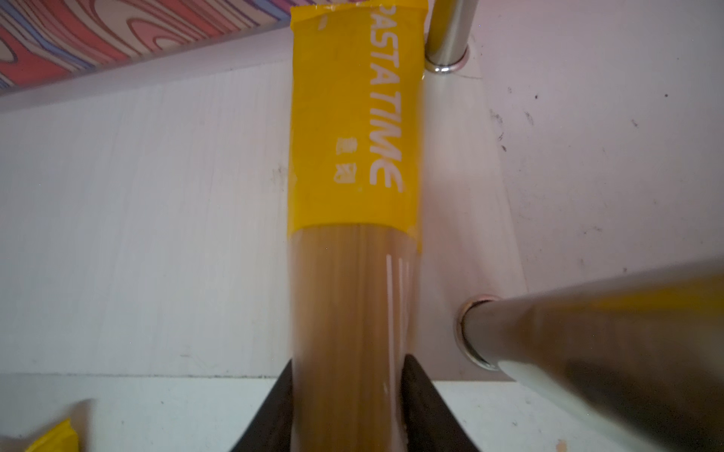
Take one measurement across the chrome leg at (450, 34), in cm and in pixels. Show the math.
True size ≈ 2.3 cm
Edges: (428, 31), (468, 38)
Apparent size = √((468 − 428)² + (38 − 31)²) = 41 px
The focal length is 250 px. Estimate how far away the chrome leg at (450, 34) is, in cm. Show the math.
Distance from the camera = focal length × true size ÷ apparent size = 250 × 2.3 ÷ 41 = 14.0 cm
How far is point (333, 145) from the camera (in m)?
0.12
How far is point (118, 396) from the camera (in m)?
0.20
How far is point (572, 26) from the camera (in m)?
0.23
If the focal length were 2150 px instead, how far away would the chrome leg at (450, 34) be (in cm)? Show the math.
Distance from the camera = focal length × true size ÷ apparent size = 2150 × 2.3 ÷ 41 = 120.6 cm
